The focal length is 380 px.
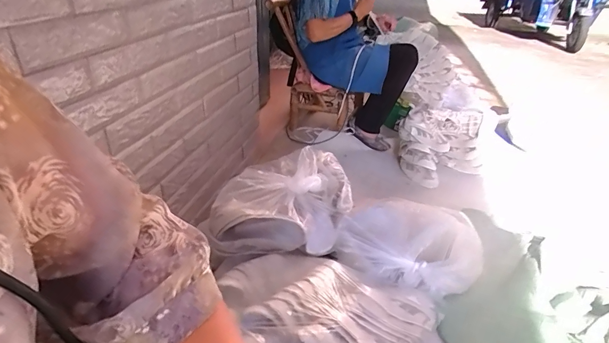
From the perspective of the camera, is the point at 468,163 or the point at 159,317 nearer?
the point at 159,317

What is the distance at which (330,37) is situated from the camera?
5.225 ft

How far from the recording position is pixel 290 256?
89.2cm

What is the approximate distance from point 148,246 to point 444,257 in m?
0.753

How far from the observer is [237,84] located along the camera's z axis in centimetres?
124.8

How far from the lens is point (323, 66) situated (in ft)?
5.332

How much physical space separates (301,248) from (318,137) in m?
0.989

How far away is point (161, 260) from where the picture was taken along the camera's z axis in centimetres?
24.9

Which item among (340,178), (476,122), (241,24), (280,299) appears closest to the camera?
(280,299)

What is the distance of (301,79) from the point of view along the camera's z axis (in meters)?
1.785

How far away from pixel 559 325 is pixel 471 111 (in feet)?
3.840

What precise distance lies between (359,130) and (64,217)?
157.8 centimetres

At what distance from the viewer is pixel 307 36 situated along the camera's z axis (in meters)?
1.616

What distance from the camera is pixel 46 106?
0.212m

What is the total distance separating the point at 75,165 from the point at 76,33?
1.724ft

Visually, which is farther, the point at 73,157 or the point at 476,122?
the point at 476,122

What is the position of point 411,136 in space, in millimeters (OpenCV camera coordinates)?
(453, -147, 1589)

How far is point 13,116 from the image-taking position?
7.57 inches

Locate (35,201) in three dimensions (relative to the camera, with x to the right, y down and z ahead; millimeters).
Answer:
(-138, 15, 194)

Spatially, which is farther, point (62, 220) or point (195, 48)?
point (195, 48)

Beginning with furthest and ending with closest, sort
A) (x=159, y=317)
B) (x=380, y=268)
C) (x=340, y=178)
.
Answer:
(x=340, y=178)
(x=380, y=268)
(x=159, y=317)

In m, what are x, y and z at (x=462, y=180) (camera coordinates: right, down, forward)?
(0.692, 0.039, 1.650)

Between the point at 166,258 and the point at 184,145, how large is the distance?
80.7 cm
